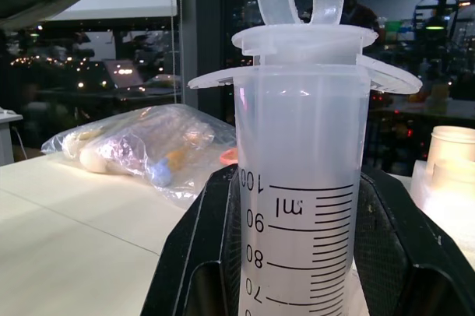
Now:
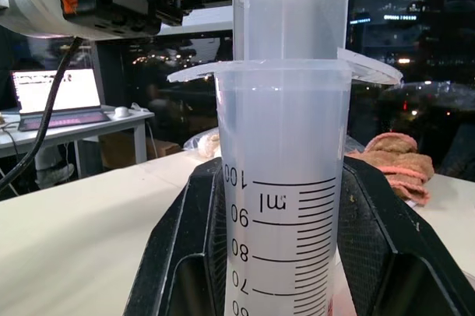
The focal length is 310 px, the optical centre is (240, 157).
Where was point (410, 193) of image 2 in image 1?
hidden
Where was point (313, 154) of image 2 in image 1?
moved
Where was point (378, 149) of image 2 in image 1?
hidden
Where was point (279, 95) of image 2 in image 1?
moved
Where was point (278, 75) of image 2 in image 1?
moved
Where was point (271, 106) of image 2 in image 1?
moved
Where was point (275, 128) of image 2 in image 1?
moved
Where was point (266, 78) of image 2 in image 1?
moved
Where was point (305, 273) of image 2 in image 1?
moved
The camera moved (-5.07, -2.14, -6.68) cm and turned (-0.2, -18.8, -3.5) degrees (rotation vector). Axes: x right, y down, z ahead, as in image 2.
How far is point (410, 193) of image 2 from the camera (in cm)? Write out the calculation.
Match in image 1: hidden, so can't triangulate
Estimated depth ≈ 48.5 cm
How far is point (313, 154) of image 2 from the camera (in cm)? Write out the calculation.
Match in image 1: it moved, so can't triangulate
Estimated depth ≈ 7.2 cm
